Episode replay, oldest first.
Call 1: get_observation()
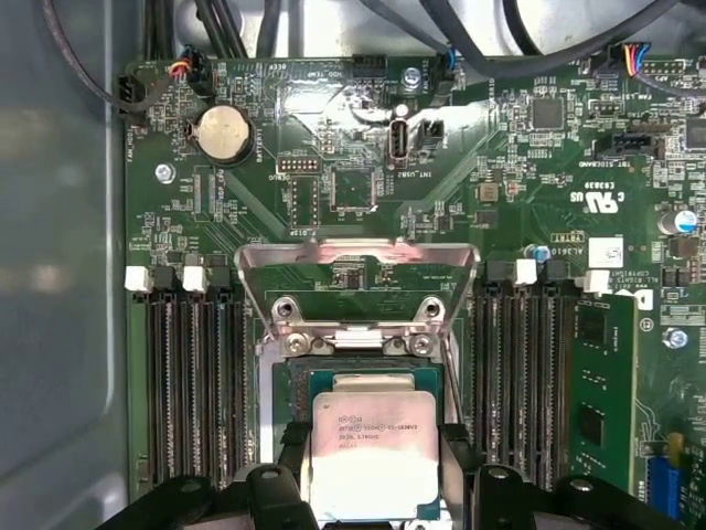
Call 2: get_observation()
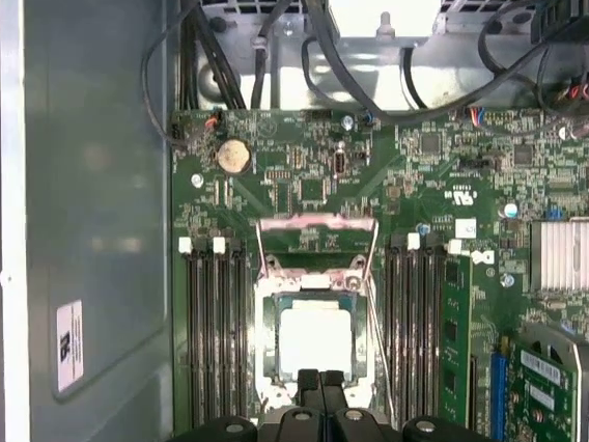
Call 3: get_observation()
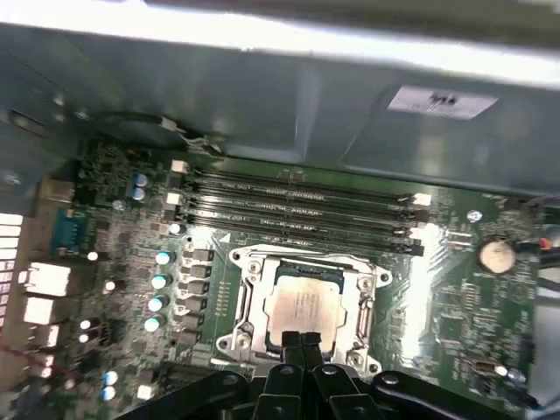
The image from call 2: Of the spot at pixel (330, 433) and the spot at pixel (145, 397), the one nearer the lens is the spot at pixel (330, 433).
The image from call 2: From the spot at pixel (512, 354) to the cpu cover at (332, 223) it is 131 mm.
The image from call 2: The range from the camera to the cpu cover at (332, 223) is 258 mm.
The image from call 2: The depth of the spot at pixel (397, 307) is 256 mm.
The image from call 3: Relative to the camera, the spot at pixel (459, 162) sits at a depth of 175 mm.
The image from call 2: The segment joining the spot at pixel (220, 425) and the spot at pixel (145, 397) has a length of 145 mm.
